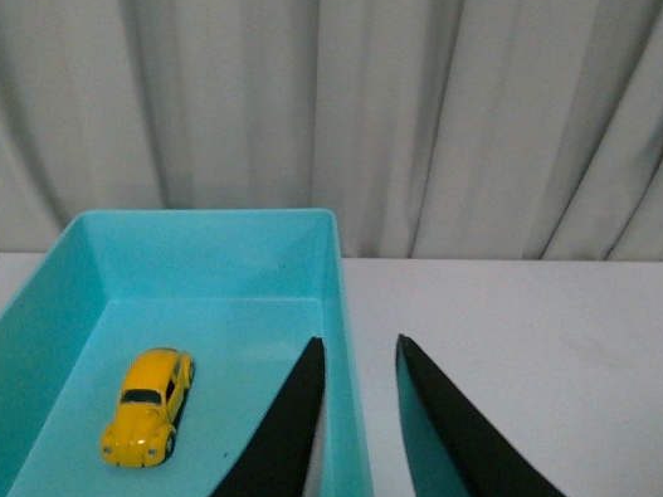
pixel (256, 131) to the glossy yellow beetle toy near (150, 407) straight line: 10.8 inches
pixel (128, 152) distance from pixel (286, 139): 6.4 inches
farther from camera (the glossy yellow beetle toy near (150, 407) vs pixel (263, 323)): pixel (263, 323)
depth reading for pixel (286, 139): 20.0 inches
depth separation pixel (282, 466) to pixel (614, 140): 17.4 inches
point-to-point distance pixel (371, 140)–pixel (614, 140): 9.6 inches
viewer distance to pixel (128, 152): 19.7 inches
